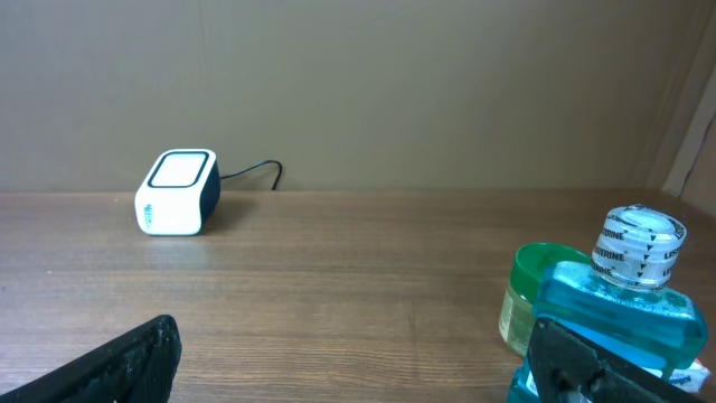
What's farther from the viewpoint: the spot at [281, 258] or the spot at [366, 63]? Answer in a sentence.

Checking the spot at [281, 258] against the spot at [366, 63], the farther from the camera turns out to be the spot at [366, 63].

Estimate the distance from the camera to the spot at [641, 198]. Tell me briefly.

The depth of the spot at [641, 198] is 596 mm.

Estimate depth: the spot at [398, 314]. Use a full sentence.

The camera's distance to the spot at [398, 314] comes out to 361 mm.

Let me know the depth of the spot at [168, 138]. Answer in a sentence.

The estimated depth of the spot at [168, 138] from the camera is 609 mm.

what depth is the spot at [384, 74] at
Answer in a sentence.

Measured from the camera, the spot at [384, 74] is 563 mm away.

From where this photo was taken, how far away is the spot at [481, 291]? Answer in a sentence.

From the lens, the spot at [481, 291] is about 392 mm away.

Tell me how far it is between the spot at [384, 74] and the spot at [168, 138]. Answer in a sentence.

The estimated distance from the spot at [168, 138] to the spot at [384, 74] is 374 mm.

